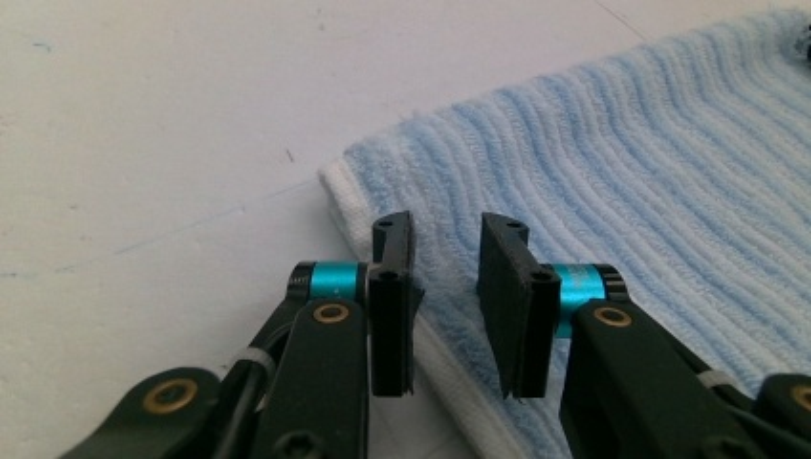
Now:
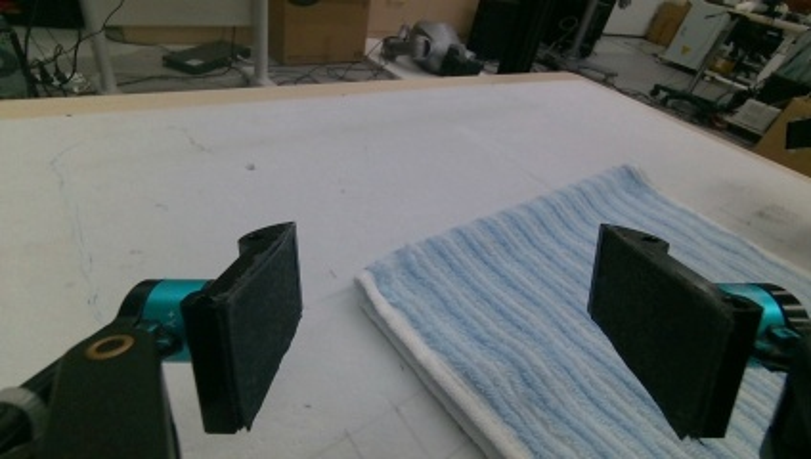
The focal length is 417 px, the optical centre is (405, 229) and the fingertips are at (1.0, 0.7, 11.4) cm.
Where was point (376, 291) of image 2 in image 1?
[355, 194]
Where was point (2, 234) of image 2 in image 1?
out of view
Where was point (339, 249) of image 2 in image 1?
[304, 117]
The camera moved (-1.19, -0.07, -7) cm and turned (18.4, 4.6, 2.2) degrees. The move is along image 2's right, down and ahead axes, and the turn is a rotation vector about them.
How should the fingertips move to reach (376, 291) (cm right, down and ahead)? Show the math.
Same point in image 1: (355, 194)
Lens distortion: small
Without the rotation = (355, 194) rotated by (-18.4, -4.6, -2.2) degrees = (320, 333)
Parallax in x = 320 - 376 = -56 px
Pixels from centre = 320 - 405 = -85 px
Depth = (focal length * move right - pixels from centre * move ahead) / parallax = (417 * (-1.19) - (-85) * (-7)) / (-56) = (-496.23 - 595) / (-56) = -1091.23 / (-56) = 19.5 cm
Right of the camera = (x - centre x) * depth / focal length = (376 - 405) * 19.5 / 417 = -1.4 cm
Down from the camera = (y - centre y) * depth / focal length = (291 - 229) * 19.5 / 417 = 2.9 cm
From the fingertips = (right, down, depth) - fingertips = (-1.4, 2.9, 19.5) - (1.0, 0.7, 11.4) = (-2.4, 2.2, 8.1) cm
Between the fingers? no
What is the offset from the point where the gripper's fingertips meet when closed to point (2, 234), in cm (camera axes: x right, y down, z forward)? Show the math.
Same point in image 1: out of view, so can't triangulate
Depth: about 17.8 cm
Right of the camera: about -17.4 cm
Down from the camera: about 0.2 cm
From the fingertips = (right, down, depth) - fingertips = (-17.4, 0.2, 17.8) - (1.0, 0.7, 11.4) = (-18.4, -0.5, 6.4) cm
Between the fingers? no
